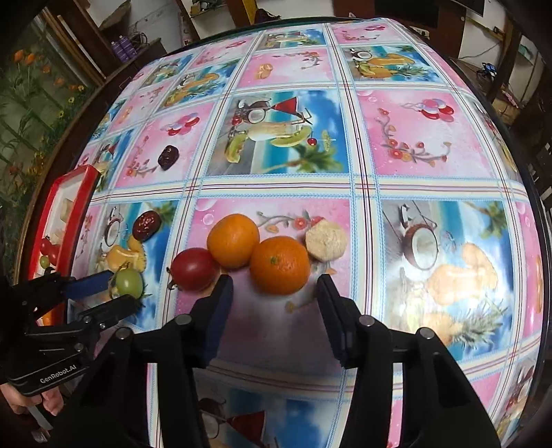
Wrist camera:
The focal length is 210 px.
In camera coordinates, the point at [408, 284] has a depth of 0.114 meters.
The z-distance from the camera to the point at [264, 248] is 0.117 meters.
As the crow flies, the point at [212, 393] to the point at [300, 306] is 0.094 meters.
The distance from the camera to the point at [354, 242] is 0.134 meters.
Going straight from the point at [354, 242] to the point at [350, 226] covers 0.011 meters.
The distance from the point at [437, 167] to the point at [408, 284] is 0.101 meters.
Relative to the camera, the point at [212, 393] sits at a depth of 0.113 meters.
Along the camera's viewing axis, the point at [300, 306] is 0.127 meters out.
